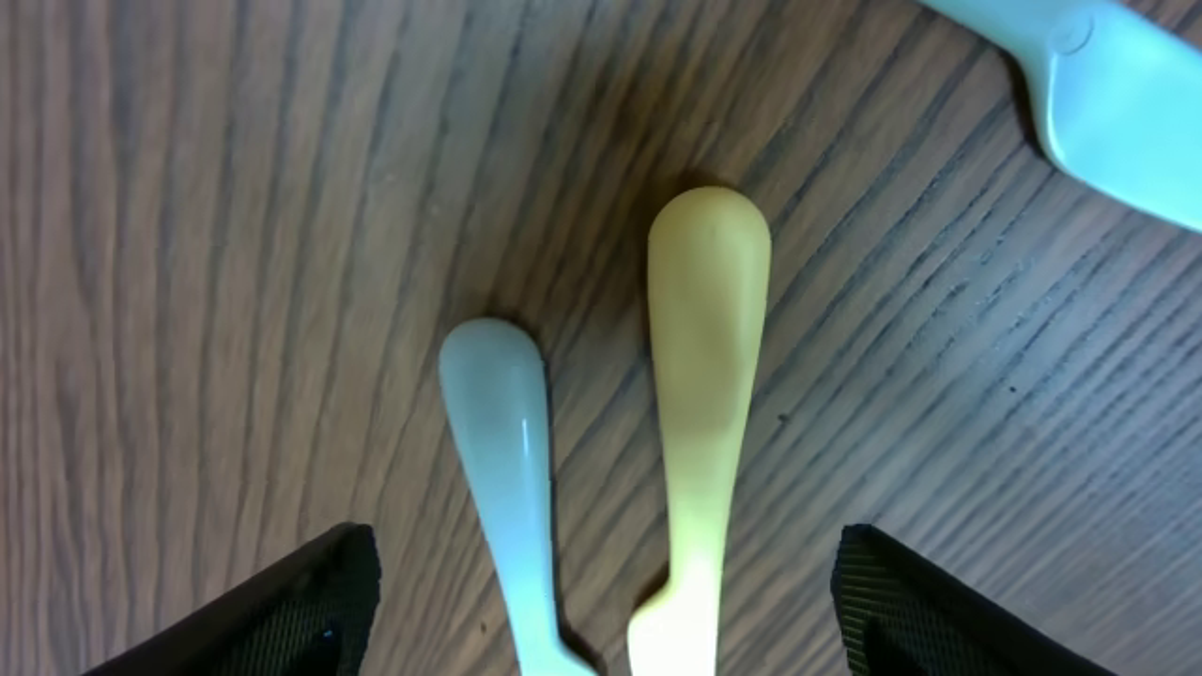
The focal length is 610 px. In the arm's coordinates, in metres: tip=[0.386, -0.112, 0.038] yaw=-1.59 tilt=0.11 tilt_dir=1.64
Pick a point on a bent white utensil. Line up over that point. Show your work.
Bent white utensil: at (491, 363)
Spot straight below the gripper: (617, 406)
Error right in the picture ≈ -0.025 m
Error up in the picture ≈ 0.014 m
Picture right, in the arm's axes = (cos(yaw), sin(yaw)) = (cos(-1.59), sin(-1.59)) = (-0.019, -1.000)
Picture up, in the arm's axes = (-sin(yaw), cos(yaw)) = (1.000, -0.019)
Move = error right × picture right + error up × picture up = -0.025 × (-0.019, -1.000) + 0.014 × (1.000, -0.019) = (0.014, 0.025) m
Goal = tip + move = (0.386, -0.112) + (0.014, 0.025) = (0.400, -0.087) m
Distance to move = √(0.014² + 0.025²) = 0.029 m
Already lined up (within 0.02 m)? 0.029 ≥ 0.02, so no
